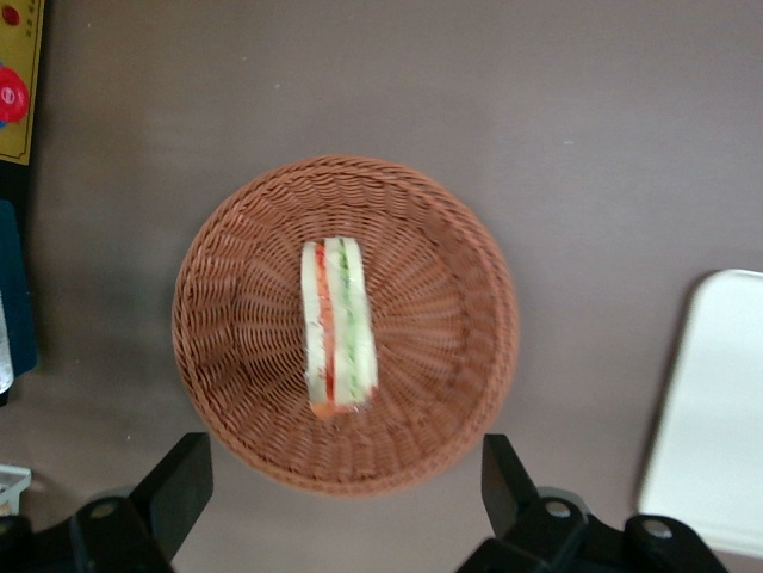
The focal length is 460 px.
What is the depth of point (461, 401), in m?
0.410
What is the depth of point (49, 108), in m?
0.429
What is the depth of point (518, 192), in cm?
41.7
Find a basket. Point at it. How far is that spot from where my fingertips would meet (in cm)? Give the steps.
Where the fingertips would meet: pixel (350, 441), depth: about 16.3 cm
Basket: pixel (438, 283), depth: about 42.1 cm
Ahead = object depth - fingertip depth = 42.1 - 16.3 = 25.8 cm
Right of the fingertips: about 6.1 cm
Down from the fingertips: about -6.1 cm
Distance = sqrt(ahead^2 + right^2 + down^2) = sqrt(25.8^2 + 6.1^2 + (-6.1)^2) = 27.2 cm
